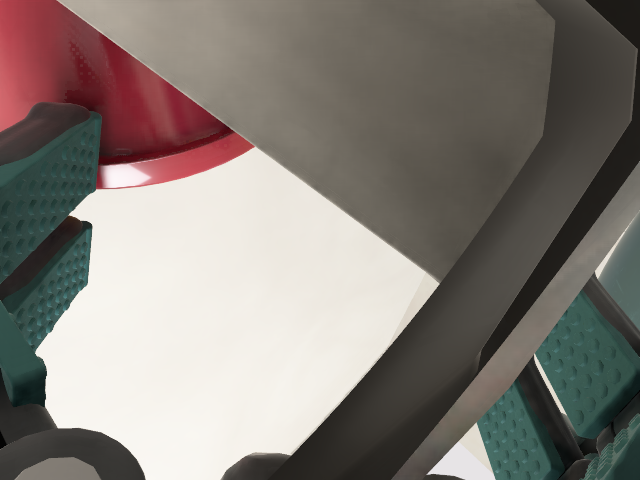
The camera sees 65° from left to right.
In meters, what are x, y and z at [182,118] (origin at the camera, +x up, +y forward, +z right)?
(0.030, 0.125, -0.034)

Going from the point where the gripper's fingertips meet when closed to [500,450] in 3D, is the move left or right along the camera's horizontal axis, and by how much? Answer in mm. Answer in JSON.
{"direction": "right", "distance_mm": 49}

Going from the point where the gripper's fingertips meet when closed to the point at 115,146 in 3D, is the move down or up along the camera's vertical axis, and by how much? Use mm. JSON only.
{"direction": "up", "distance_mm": 29}

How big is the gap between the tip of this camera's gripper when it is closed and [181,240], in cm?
38.2

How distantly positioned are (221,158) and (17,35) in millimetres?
52

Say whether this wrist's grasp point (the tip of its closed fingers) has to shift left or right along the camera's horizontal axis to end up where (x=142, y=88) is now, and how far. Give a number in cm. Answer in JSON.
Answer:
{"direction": "left", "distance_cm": 3.8}

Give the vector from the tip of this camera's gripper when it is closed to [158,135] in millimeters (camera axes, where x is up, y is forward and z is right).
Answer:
(32, -11, -37)

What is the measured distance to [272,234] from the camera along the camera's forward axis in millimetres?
593

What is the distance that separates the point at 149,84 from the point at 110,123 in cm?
1.4

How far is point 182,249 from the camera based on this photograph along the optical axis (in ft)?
1.65

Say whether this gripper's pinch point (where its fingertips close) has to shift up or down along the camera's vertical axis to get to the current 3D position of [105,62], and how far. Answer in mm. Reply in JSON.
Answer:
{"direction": "up", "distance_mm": 45}

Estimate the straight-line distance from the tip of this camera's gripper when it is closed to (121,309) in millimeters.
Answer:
409

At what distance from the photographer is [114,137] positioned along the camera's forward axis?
12.3 centimetres

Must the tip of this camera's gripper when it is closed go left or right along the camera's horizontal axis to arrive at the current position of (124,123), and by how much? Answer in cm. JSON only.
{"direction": "left", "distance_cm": 4.4}

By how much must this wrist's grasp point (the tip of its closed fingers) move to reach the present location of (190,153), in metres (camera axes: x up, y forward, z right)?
(0.028, -0.008, -0.030)

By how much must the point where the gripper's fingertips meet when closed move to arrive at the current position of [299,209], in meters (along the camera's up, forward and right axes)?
(0.043, 0.466, -0.021)

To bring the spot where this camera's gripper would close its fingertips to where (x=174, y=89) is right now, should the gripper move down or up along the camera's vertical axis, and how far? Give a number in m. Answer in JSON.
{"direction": "up", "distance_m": 0.042}

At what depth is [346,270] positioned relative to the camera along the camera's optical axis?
2.569 ft

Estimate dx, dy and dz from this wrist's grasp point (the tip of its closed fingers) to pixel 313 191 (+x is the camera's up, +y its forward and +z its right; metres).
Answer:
(0.064, 0.465, -0.004)

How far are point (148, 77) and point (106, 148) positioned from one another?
0.85 inches
